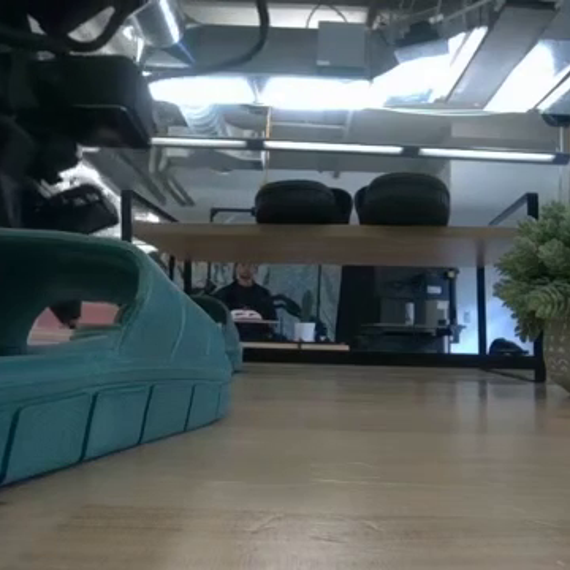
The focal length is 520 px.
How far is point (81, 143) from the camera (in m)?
0.312
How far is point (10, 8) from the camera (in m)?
0.298
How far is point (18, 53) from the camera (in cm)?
27.8
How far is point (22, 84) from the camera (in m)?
0.268
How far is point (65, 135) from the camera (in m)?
0.312
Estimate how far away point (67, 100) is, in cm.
27.1
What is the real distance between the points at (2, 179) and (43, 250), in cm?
8.0
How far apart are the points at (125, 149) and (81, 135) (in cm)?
3.3
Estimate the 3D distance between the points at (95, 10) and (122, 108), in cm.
7.5
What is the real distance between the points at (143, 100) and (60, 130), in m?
0.056
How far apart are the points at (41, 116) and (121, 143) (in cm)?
4.8
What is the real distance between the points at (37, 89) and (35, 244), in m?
0.091
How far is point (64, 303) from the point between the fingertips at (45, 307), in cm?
2.8
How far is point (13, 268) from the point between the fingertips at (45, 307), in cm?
3.6
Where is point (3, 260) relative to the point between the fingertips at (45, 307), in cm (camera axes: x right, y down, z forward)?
-0.3, -2.3, -3.1
